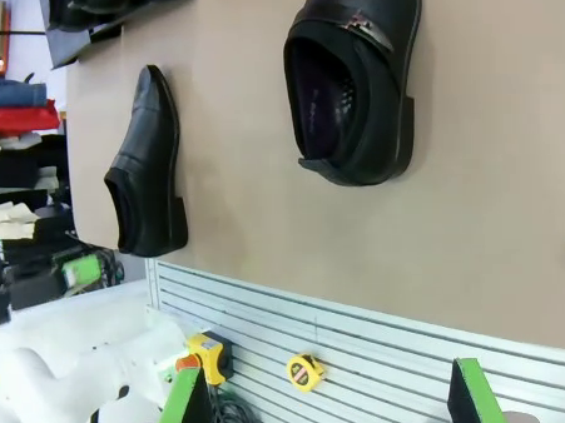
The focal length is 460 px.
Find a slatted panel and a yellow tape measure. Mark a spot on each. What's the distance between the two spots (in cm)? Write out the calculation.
Slatted panel: pixel (424, 352), depth ≈ 57.7 cm
Yellow tape measure: pixel (303, 368), depth ≈ 70.0 cm
Gap in the image plane ≈ 17.2 cm
Depth gap = 70.0 - 57.7 = 12.3 cm
Total distance = sqrt(gap in the image plane^2 + depth gap^2) = sqrt(17.2^2 + 12.3^2) = 21.1 cm
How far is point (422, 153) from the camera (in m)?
0.384
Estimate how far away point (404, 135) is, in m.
0.360
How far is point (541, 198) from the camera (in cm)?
32.5
